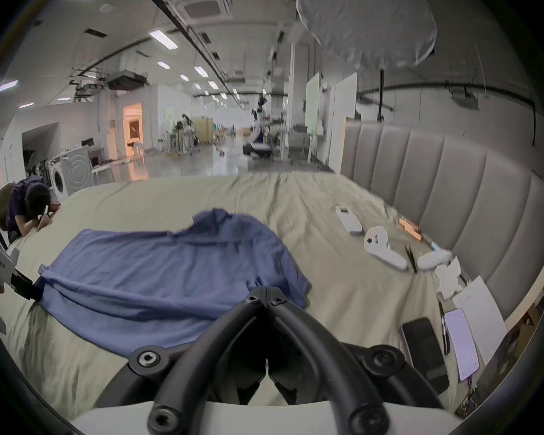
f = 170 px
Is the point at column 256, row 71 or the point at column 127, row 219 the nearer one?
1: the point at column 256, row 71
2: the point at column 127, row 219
2

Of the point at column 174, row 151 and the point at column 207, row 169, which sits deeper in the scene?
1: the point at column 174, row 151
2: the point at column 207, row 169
1

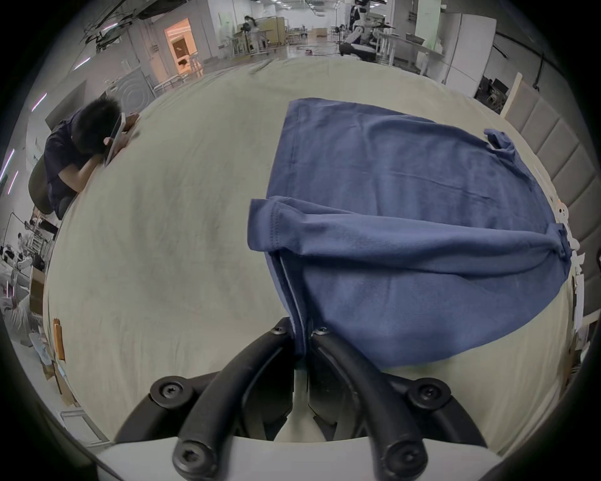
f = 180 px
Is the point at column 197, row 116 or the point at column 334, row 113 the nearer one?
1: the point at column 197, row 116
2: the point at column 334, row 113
2

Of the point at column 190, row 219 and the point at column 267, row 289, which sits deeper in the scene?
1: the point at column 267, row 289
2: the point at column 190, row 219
2

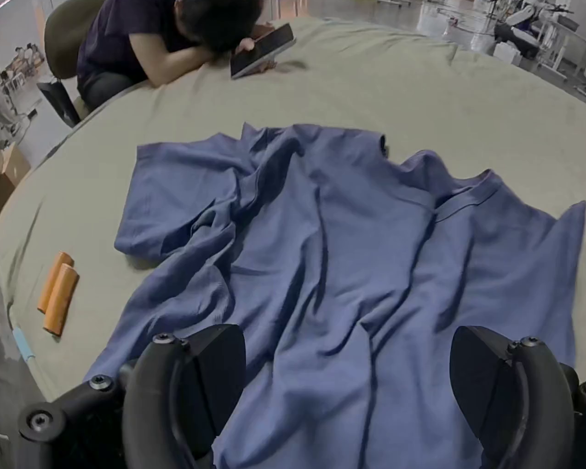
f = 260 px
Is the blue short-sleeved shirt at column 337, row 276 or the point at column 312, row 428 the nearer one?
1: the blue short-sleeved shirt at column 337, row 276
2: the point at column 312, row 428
2

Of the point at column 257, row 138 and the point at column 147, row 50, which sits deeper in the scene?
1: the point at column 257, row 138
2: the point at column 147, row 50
2

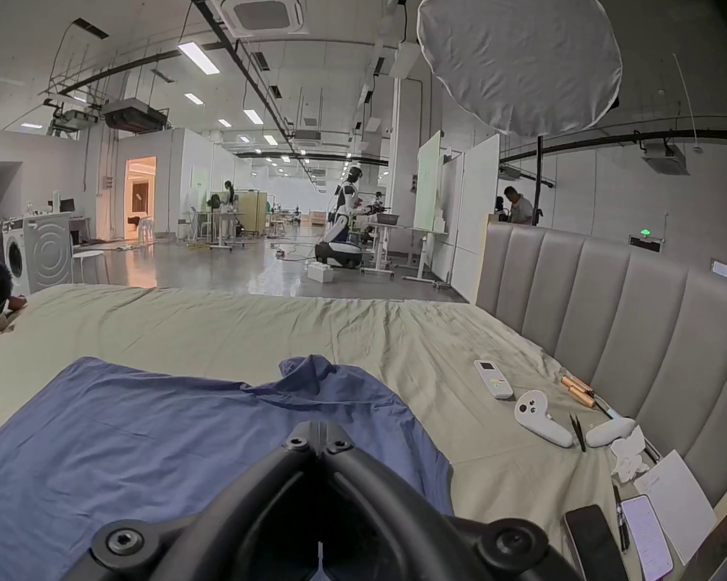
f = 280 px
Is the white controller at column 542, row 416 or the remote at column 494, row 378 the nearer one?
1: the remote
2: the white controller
2

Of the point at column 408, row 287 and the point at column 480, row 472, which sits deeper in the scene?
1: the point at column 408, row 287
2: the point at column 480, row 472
1

